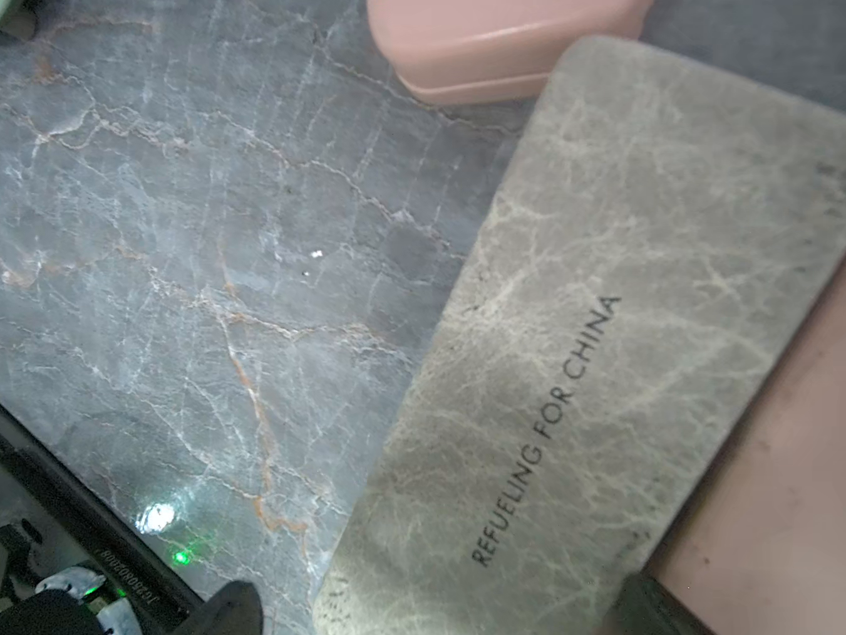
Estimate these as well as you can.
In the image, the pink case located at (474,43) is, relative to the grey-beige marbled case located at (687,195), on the left.
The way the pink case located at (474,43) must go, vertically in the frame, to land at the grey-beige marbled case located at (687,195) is down.
